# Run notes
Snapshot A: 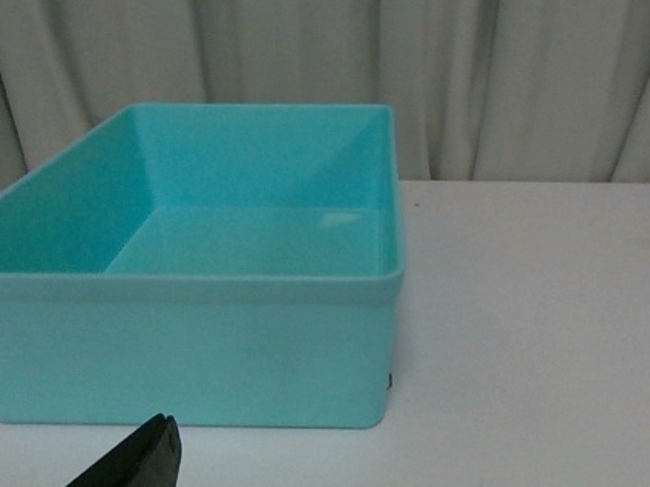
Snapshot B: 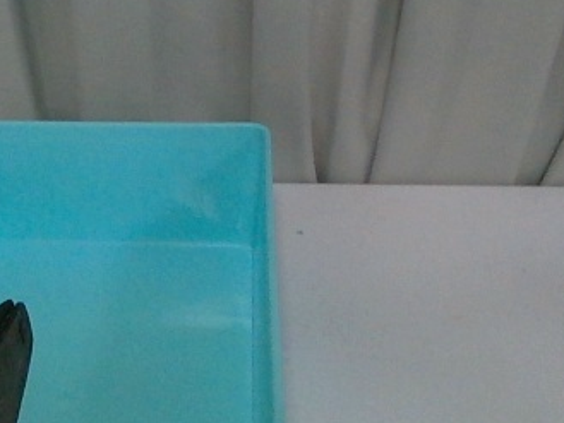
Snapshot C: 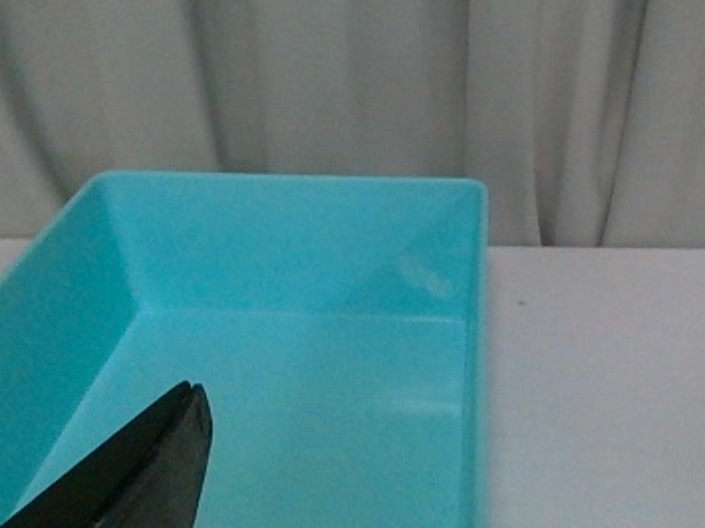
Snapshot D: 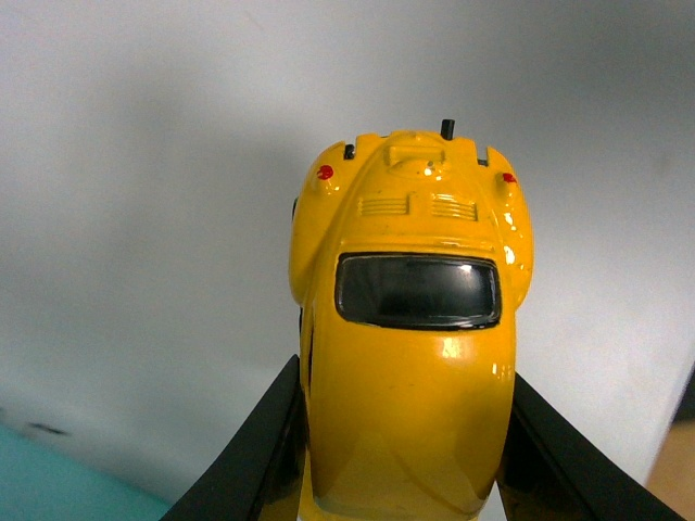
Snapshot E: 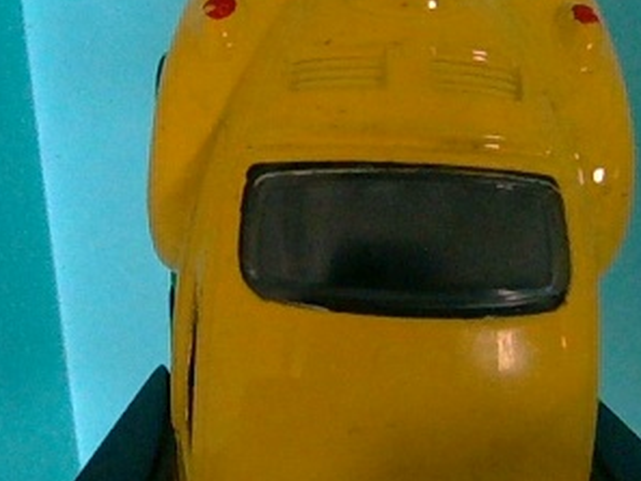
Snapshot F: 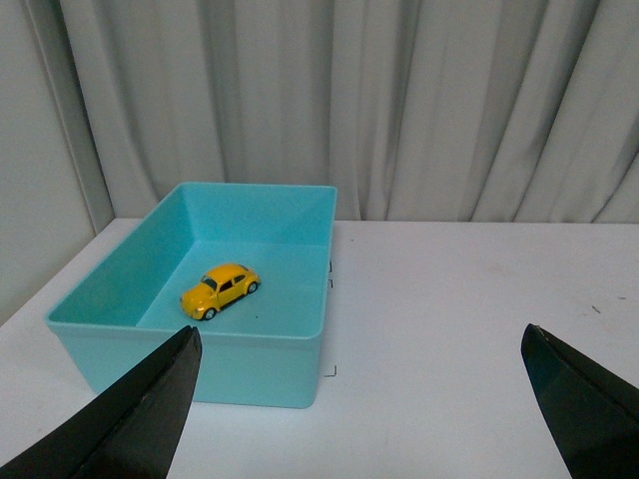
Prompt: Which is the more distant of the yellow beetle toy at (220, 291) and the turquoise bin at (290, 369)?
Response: the yellow beetle toy

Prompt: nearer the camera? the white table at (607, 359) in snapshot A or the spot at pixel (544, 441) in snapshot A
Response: the spot at pixel (544, 441) in snapshot A

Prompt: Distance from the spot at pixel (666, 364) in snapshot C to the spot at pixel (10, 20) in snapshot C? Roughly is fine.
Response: ~48 cm

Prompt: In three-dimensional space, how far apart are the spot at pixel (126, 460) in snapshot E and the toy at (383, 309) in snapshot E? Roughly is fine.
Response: ~3 cm

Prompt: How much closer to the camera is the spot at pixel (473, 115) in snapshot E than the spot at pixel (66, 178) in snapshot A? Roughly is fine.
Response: 40 cm

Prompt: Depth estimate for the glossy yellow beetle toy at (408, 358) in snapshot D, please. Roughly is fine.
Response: ~7 cm

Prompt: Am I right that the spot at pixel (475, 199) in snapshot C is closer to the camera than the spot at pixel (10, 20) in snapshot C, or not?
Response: yep

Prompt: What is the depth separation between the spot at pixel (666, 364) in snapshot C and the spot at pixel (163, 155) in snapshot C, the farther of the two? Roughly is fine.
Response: ~9 cm

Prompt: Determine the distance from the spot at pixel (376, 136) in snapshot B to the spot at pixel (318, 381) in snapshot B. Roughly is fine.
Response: ~24 cm

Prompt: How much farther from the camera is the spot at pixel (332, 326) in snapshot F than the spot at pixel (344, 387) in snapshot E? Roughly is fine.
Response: 41 cm

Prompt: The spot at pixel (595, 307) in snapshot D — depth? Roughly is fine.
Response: ~17 cm

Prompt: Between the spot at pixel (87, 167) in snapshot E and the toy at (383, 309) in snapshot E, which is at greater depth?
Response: the spot at pixel (87, 167) in snapshot E

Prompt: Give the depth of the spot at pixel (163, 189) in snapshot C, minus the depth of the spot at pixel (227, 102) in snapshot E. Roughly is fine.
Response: 43 cm

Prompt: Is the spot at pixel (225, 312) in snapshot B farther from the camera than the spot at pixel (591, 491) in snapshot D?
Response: yep

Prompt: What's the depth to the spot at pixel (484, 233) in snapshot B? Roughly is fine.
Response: ~56 cm

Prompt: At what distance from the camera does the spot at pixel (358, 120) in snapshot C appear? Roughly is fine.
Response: ~54 cm

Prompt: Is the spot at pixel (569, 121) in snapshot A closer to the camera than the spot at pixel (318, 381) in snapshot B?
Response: nope

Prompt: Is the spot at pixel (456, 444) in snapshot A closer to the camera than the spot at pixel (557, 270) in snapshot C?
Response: yep

